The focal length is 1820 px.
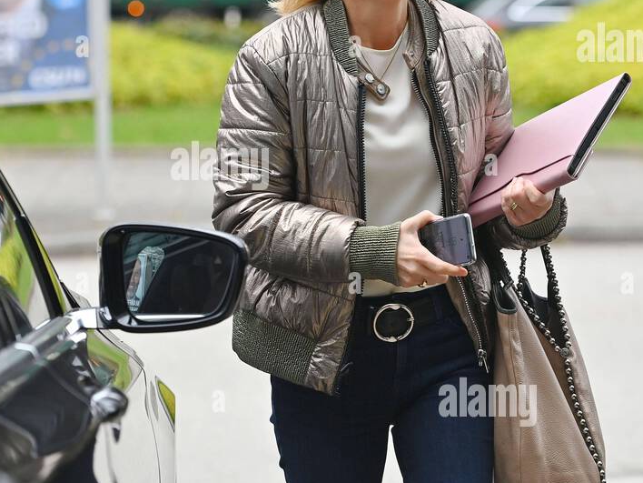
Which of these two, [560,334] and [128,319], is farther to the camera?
[560,334]

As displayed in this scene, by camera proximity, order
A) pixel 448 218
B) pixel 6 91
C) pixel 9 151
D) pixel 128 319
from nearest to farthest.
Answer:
pixel 128 319 < pixel 448 218 < pixel 6 91 < pixel 9 151

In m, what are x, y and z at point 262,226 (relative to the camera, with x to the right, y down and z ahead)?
(-0.11, -0.03, 3.38)

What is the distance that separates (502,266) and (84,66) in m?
9.60

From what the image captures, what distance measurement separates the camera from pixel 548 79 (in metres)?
18.7

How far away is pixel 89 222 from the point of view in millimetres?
12515

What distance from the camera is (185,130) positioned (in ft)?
56.5

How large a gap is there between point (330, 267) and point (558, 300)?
0.54 m

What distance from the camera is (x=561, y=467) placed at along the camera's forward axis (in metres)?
3.46

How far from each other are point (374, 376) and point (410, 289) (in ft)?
0.59

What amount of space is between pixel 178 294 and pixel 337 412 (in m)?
0.80

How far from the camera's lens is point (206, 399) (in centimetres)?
804

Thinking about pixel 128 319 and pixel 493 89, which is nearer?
pixel 128 319

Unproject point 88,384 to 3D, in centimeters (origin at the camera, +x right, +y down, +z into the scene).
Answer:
(-32, 20, 252)

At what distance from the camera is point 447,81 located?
3.50 m

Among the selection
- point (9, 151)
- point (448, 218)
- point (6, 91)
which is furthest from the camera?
point (9, 151)

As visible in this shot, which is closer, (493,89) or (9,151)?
(493,89)

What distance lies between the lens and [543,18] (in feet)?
78.6

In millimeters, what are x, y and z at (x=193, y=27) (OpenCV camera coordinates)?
(-1794, -3005, 25451)

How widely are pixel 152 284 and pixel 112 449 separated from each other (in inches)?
15.7

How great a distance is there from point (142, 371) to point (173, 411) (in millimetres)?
212

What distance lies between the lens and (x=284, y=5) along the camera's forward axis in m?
3.73

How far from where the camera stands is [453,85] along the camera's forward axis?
3503 millimetres
